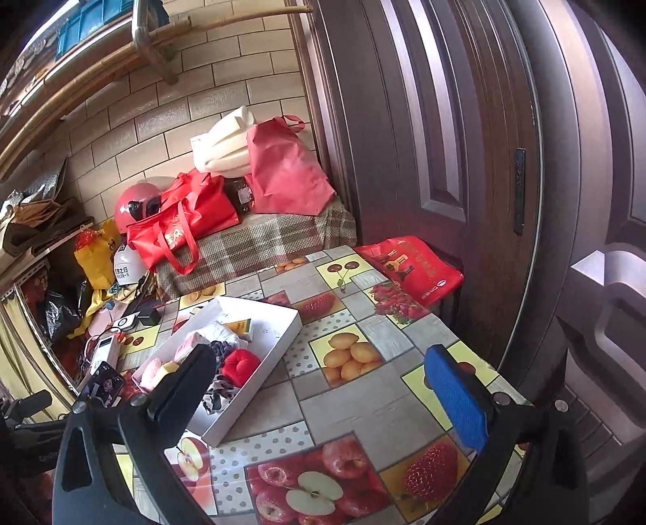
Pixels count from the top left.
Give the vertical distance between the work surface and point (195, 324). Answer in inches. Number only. 0.9
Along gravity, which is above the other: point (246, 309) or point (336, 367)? point (246, 309)
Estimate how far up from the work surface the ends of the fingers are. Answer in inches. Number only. 8.9
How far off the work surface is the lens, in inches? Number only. 12.7
